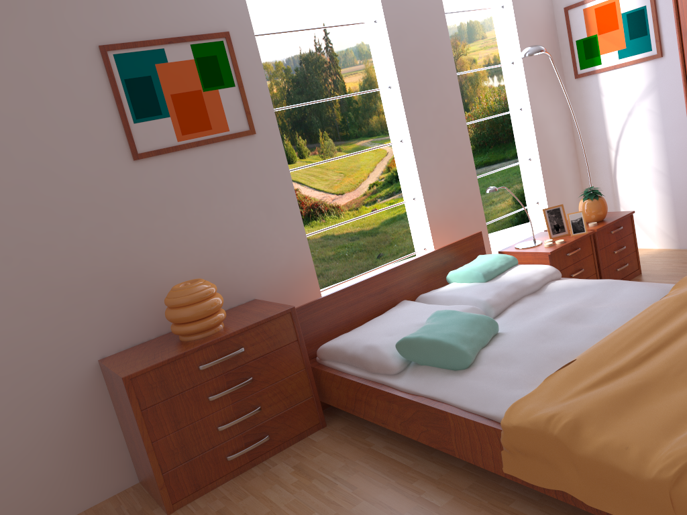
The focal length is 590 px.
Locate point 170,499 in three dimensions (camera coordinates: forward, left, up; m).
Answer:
(2.46, 0.71, -1.00)

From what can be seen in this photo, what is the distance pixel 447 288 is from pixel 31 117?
2.18 meters

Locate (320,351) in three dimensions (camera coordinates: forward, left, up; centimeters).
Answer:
(288, 11, -45)

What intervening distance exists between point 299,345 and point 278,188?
87cm

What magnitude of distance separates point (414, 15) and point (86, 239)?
7.72ft

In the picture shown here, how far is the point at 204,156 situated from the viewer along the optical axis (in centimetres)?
293

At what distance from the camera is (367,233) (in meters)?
5.97

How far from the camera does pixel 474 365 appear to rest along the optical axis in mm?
2385

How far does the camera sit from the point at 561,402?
1911mm

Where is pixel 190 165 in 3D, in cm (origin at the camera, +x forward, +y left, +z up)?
(289, 74, 44)

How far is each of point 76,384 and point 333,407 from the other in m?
1.23

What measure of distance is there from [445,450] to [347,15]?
461 cm

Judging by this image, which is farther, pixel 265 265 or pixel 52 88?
pixel 265 265

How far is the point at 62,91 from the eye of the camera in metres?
2.56

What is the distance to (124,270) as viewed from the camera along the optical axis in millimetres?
2723

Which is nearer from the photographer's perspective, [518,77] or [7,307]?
[7,307]

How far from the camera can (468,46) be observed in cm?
608

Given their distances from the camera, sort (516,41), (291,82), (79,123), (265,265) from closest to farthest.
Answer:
1. (79,123)
2. (265,265)
3. (516,41)
4. (291,82)

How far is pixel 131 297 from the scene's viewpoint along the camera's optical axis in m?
2.74

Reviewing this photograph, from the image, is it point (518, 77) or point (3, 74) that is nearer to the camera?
point (3, 74)

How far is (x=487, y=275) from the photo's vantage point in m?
3.19

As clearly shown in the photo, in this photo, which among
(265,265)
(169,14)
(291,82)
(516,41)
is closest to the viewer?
(169,14)

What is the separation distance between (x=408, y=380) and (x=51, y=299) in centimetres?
155
